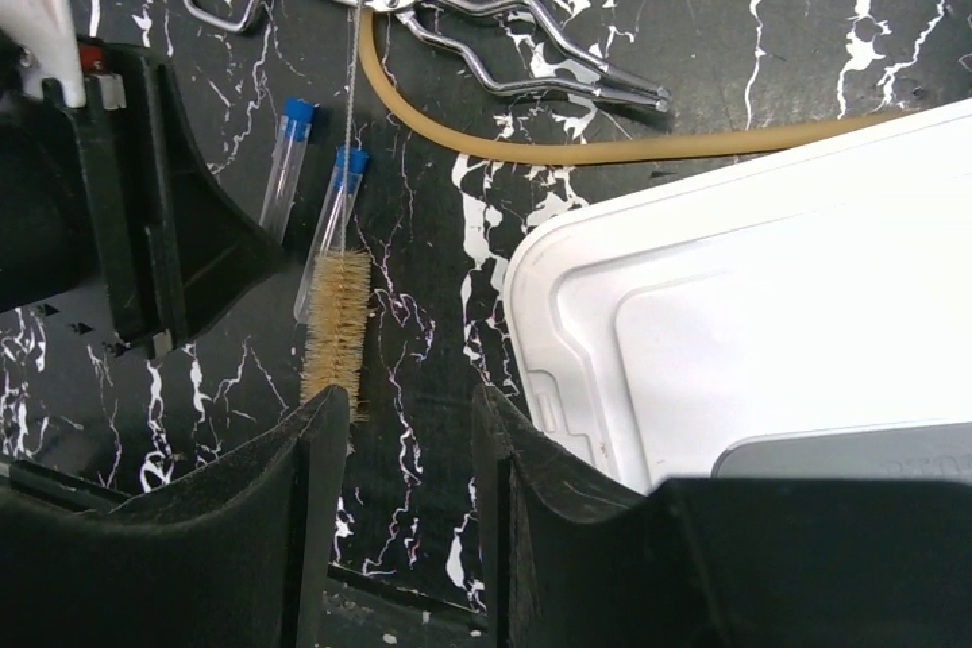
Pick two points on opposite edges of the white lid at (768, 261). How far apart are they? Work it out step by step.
Actual size ~ 9.1 cm
Endpoints: (748, 162), (804, 433)
Apparent size = sqrt((804 - 748)**2 + (433 - 162)**2) = 277 px
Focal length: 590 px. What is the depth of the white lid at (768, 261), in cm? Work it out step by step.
Depth = focal length * actual size / apparent size = 590 * 9.1 / 277 = 19.4 cm
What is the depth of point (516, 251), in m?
0.226
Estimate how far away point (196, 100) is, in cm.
29.3
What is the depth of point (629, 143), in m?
0.212
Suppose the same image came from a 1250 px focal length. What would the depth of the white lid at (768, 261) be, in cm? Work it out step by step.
Depth = focal length * actual size / apparent size = 1250 * 9.1 / 277 = 41.1 cm
